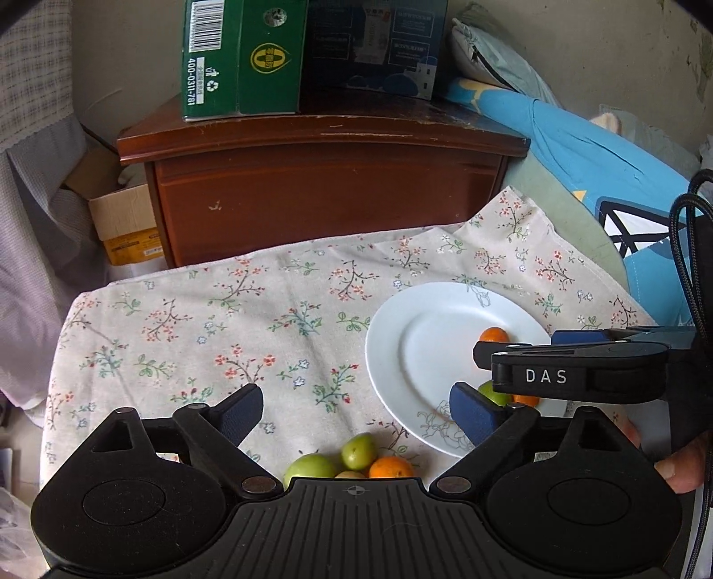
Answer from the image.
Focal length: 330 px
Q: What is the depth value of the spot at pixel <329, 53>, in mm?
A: ~440 millimeters.
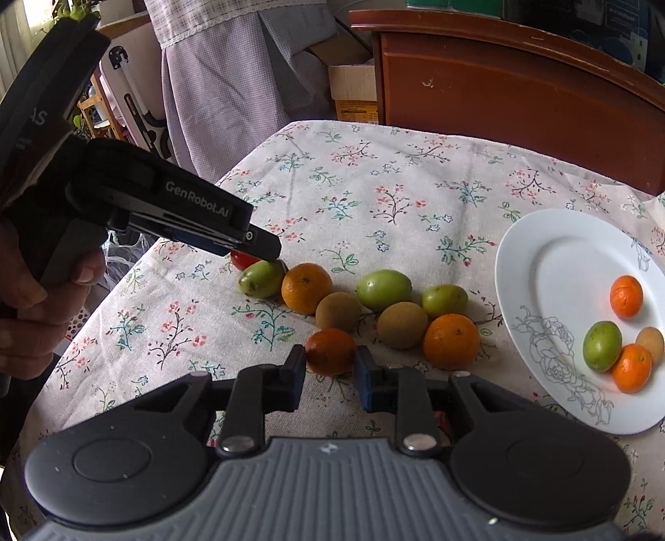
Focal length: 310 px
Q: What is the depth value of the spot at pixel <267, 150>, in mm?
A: ~371 millimeters.
